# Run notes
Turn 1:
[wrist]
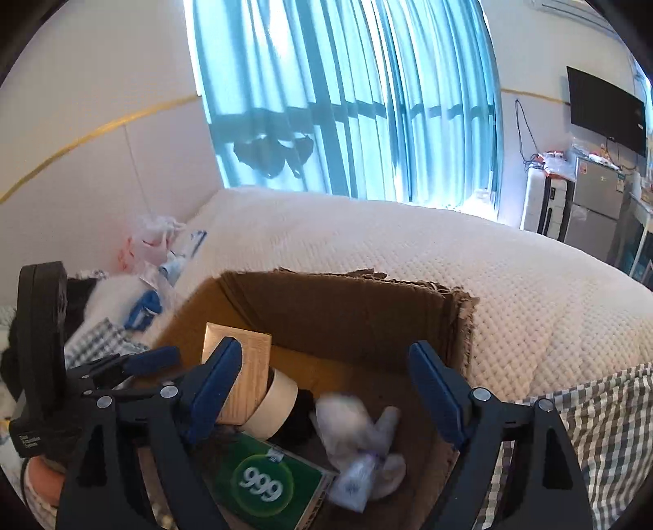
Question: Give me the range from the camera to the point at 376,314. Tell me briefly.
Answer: Estimated at 20.4 cm.

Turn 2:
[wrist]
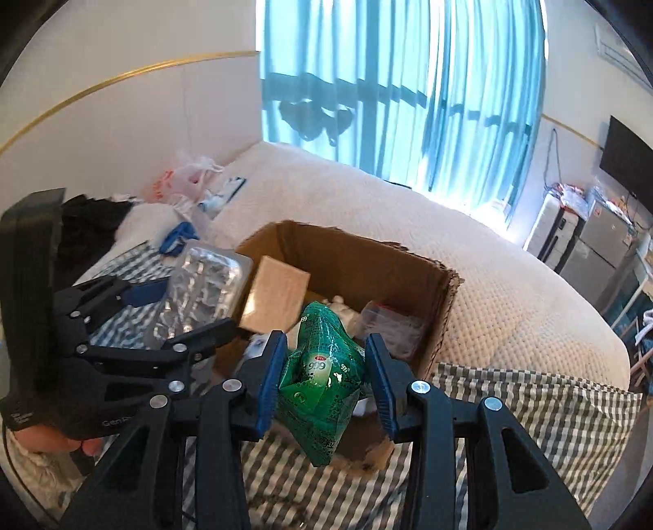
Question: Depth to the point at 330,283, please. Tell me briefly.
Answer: Somewhere near 37.9 cm.

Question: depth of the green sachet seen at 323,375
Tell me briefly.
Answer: That's 9.7 cm.

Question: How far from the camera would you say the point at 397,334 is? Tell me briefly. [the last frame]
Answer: The camera is 31.9 cm from the point at 397,334.

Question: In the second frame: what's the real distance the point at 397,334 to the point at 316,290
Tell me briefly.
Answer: It's about 14.8 cm.

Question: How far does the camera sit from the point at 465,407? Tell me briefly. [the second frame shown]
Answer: Around 6.8 cm.

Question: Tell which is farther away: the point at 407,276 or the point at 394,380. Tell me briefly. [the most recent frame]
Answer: I'd go with the point at 407,276.

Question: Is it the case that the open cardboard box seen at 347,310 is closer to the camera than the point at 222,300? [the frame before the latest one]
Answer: Yes

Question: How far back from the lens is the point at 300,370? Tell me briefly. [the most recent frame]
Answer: About 10.2 cm.

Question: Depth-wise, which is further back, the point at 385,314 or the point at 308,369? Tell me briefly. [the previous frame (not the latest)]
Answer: It's the point at 308,369.

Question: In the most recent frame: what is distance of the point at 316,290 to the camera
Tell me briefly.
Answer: About 39.9 cm.

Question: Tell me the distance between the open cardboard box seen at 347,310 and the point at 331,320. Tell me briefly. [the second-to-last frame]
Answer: Somewhere around 2.3 cm.

